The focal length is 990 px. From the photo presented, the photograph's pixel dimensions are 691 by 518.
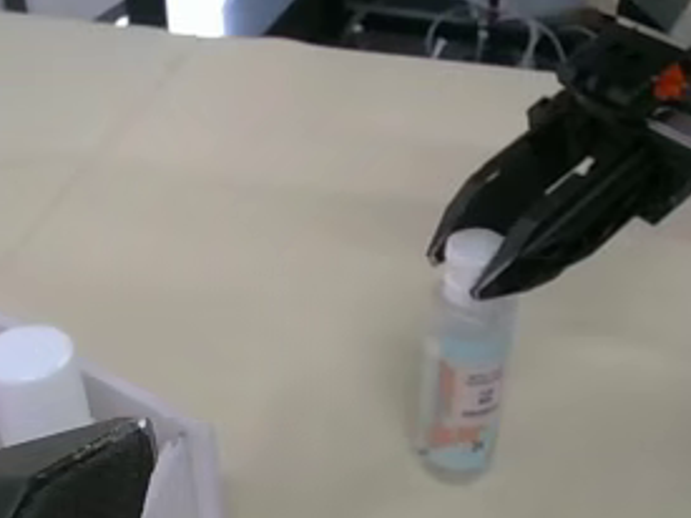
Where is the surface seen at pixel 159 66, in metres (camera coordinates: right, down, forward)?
(-0.135, -0.139, 0.746)

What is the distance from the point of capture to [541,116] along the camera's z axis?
0.37 meters

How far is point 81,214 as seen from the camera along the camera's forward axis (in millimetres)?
569

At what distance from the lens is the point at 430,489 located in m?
0.39

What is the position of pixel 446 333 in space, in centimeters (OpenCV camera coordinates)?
(3.7, 2.7, 35.7)

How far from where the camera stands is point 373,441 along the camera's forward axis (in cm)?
41.1

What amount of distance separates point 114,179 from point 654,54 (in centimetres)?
35.9

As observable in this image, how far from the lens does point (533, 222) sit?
334 millimetres

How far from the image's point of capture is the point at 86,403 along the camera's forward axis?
0.924 feet

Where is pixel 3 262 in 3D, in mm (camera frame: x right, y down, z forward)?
(-179, 2, 527)

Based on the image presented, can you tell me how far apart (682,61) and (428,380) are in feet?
0.48

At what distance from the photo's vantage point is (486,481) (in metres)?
0.39

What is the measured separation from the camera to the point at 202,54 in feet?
2.51

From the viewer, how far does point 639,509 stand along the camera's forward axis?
0.38 metres
